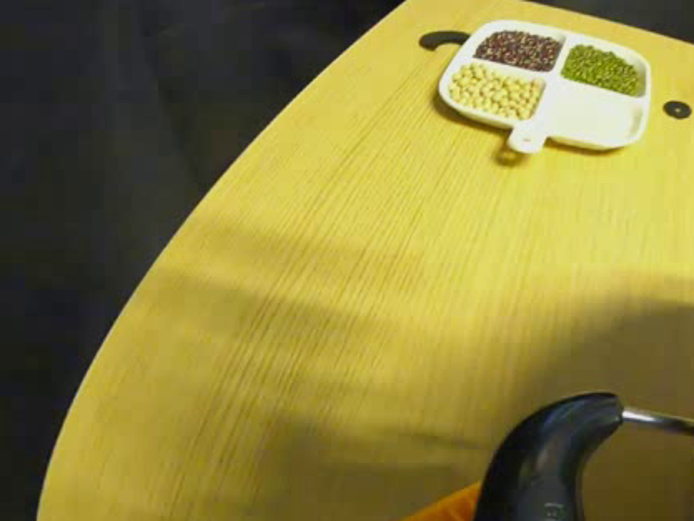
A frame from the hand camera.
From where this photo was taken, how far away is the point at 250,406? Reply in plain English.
In this image, the depth of the point at 250,406 is roughly 24.6 centimeters.
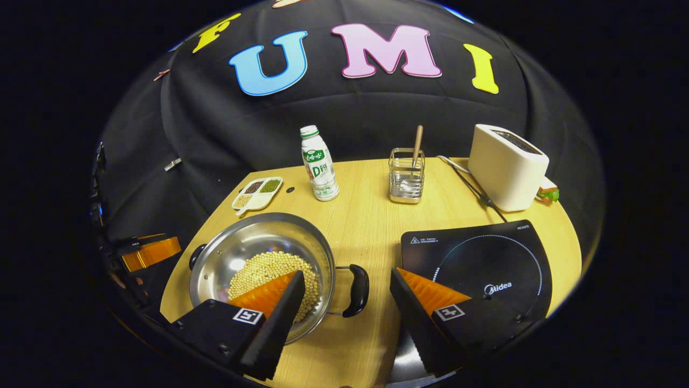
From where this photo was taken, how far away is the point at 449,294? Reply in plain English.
In this image, the depth of the point at 449,294 is roughly 8.2 centimeters.
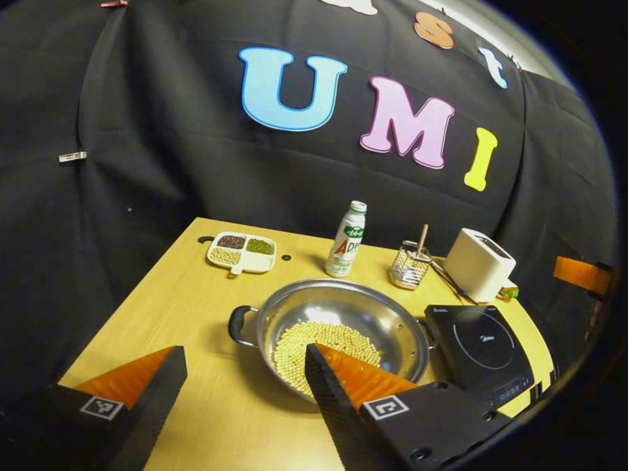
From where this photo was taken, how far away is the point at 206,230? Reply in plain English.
In this image, the depth of the point at 206,230 is roughly 68.2 centimeters.
